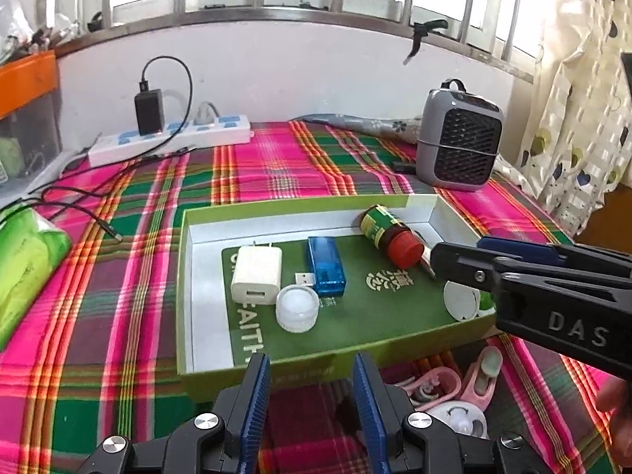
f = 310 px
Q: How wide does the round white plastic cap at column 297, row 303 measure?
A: For the round white plastic cap at column 297, row 303, the width is 2.7 cm.
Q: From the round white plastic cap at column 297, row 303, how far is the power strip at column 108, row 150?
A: The distance separating the round white plastic cap at column 297, row 303 and the power strip at column 108, row 150 is roughly 39.0 cm.
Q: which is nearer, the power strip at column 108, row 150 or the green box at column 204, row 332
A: Weighing the power strip at column 108, row 150 against the green box at column 204, row 332 for camera distance, the nearer is the green box.
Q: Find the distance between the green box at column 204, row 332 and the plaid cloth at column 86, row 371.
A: Measured point to point, the green box at column 204, row 332 and the plaid cloth at column 86, row 371 are 9.0 cm apart.
